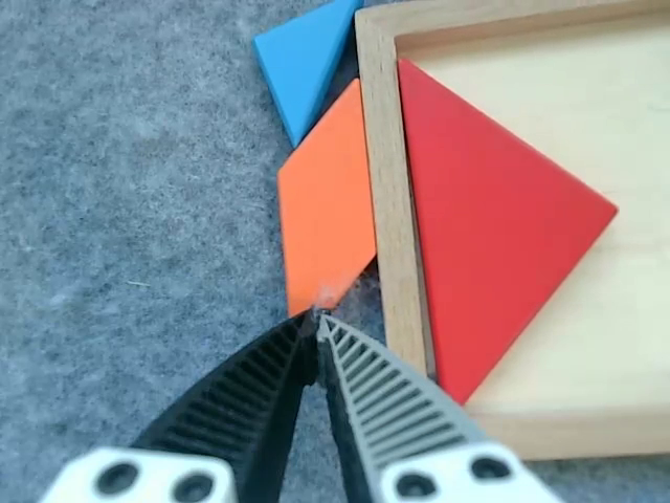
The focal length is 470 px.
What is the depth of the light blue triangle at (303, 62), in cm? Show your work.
True size ~ 2.5 cm
Endpoints: (252, 41), (334, 75)
Size in the image = sqrt((334 - 252)**2 + (75 - 41)**2) = 89 px
Distance = focal length * true size / size in the image = 470 * 2.5 / 89 = 13.2 cm
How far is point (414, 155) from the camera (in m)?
0.122
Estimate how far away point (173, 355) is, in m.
0.135
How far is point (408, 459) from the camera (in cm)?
7.5
